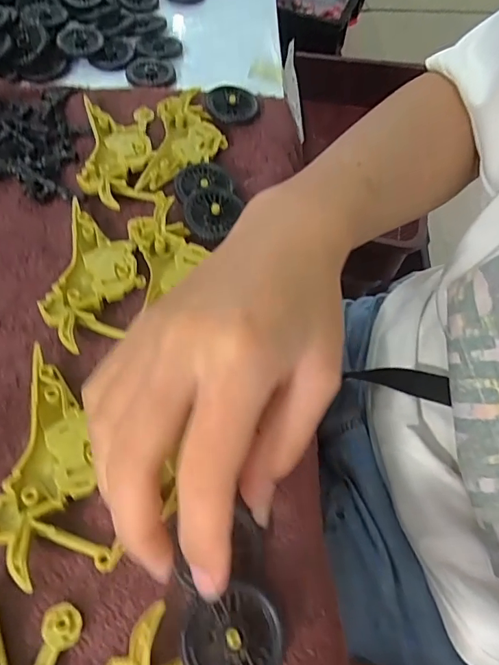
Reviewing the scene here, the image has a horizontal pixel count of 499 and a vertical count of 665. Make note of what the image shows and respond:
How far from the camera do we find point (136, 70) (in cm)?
37.5

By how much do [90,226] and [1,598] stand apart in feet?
0.64

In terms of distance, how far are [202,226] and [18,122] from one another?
158mm

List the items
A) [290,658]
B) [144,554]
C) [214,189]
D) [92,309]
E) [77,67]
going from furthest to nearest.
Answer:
[77,67], [214,189], [92,309], [290,658], [144,554]

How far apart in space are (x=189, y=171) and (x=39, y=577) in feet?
0.79

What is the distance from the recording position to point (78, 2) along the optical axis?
419mm

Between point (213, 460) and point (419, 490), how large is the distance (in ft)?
0.75

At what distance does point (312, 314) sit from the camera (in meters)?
0.17

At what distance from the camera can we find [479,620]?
29.0cm

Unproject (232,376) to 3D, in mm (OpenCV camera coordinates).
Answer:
(-6, 14, 142)

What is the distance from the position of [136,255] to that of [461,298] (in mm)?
186

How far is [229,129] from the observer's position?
1.096 ft

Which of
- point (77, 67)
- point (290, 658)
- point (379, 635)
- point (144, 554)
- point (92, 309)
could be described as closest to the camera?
point (144, 554)

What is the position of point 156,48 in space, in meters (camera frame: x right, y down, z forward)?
(-0.077, -0.229, 0.391)

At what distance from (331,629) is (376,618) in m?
0.17

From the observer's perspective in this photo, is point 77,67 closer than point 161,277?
No

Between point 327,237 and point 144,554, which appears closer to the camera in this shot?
point 144,554

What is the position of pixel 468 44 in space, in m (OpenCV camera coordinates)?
(0.128, -0.169, 0.297)

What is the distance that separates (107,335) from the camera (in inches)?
9.54

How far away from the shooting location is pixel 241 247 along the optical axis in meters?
0.19

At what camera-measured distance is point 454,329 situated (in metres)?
0.28

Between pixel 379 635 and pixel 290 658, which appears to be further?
pixel 379 635

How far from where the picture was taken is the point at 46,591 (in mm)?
179
